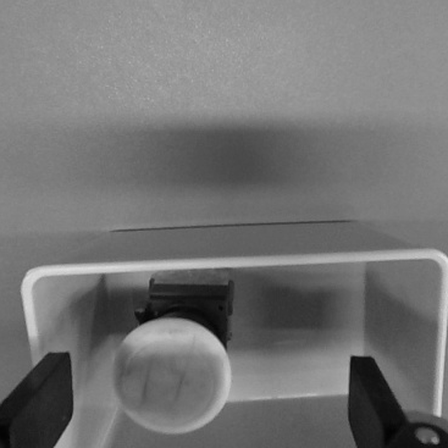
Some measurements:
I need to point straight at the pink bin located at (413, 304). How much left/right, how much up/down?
Right 7.6 centimeters; up 1.5 centimeters.
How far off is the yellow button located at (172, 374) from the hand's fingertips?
About 2.0 centimeters.
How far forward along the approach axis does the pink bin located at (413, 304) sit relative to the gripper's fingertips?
About 2.0 centimeters.
